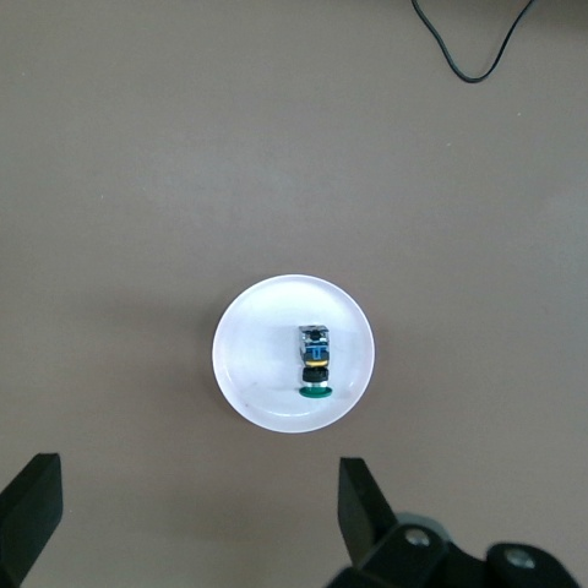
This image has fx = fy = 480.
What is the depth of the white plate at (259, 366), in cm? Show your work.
Actual size ≈ 18.5 cm
Edge pixels: (212, 353), (373, 353)
Apparent size = 373 - 212 = 161 px
Distance = focal length · actual size / apparent size = 480 · 18.5 / 161 = 55.2 cm
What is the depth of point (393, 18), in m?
0.522
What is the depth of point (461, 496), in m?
0.576
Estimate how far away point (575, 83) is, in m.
0.526
